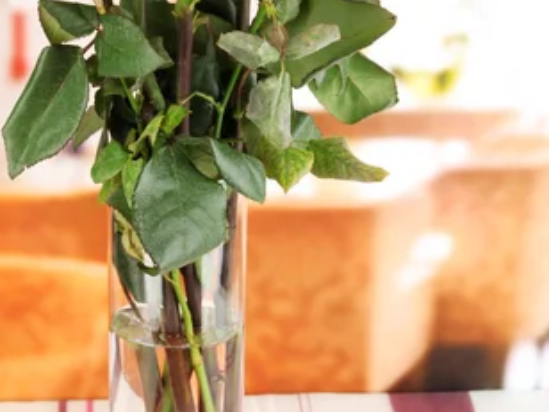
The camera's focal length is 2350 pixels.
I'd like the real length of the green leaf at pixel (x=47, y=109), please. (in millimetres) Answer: Roughly 70 mm at its longest.
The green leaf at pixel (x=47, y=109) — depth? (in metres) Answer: 1.13 m, roughly.
